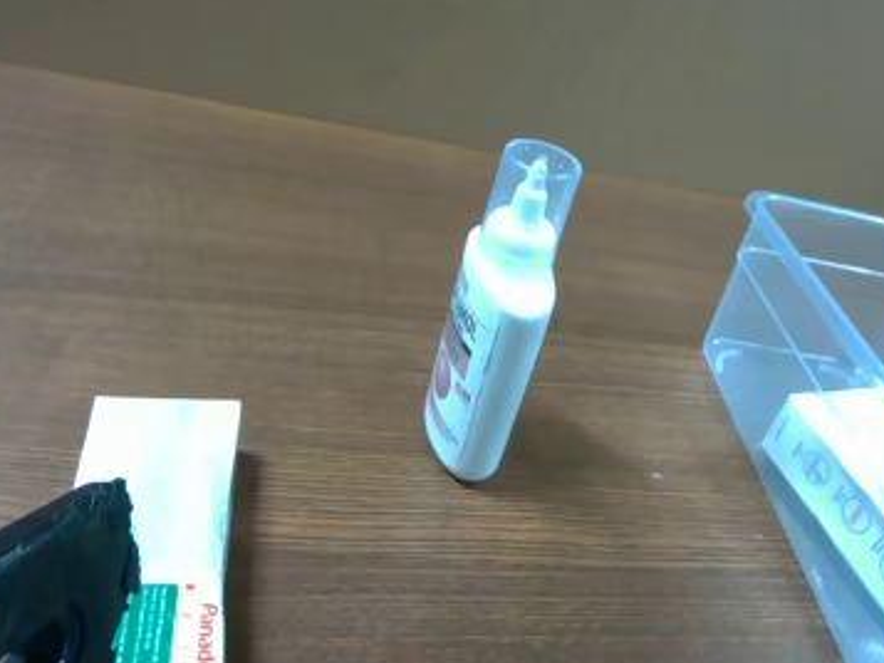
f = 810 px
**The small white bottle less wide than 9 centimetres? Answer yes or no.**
Yes

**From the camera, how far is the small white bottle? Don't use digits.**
Twenty-nine centimetres

